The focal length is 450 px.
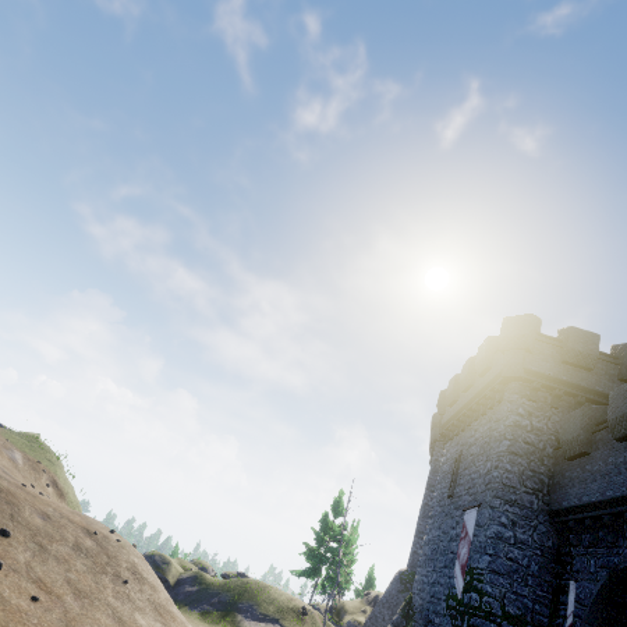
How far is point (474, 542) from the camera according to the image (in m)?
18.1

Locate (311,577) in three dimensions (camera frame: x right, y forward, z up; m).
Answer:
(-0.17, 41.13, -26.26)

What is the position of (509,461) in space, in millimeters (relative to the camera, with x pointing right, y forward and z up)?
(8421, 18775, -6502)

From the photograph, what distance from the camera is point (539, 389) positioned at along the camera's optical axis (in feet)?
66.6

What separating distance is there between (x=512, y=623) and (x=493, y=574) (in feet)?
5.58

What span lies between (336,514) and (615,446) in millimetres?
31965

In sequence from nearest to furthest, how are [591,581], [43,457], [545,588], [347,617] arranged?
[591,581] → [545,588] → [43,457] → [347,617]

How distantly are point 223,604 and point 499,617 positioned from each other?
17.1m

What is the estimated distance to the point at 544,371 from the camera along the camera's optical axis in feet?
67.5

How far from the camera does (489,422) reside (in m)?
21.8

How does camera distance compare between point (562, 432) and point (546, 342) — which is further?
point (546, 342)

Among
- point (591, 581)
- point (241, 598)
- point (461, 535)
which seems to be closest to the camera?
point (591, 581)

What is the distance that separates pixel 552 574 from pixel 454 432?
11165 millimetres

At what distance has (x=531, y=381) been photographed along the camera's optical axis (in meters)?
20.5

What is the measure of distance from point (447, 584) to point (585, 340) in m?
12.9

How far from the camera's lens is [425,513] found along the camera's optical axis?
4456cm

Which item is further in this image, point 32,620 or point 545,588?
point 545,588

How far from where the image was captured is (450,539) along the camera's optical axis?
21000mm

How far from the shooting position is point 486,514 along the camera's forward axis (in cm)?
1795

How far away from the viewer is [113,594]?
38.8ft

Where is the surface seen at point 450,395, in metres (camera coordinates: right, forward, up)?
(8.68, 28.04, -5.36)

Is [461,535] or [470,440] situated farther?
[470,440]

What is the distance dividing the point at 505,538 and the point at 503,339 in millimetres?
9046
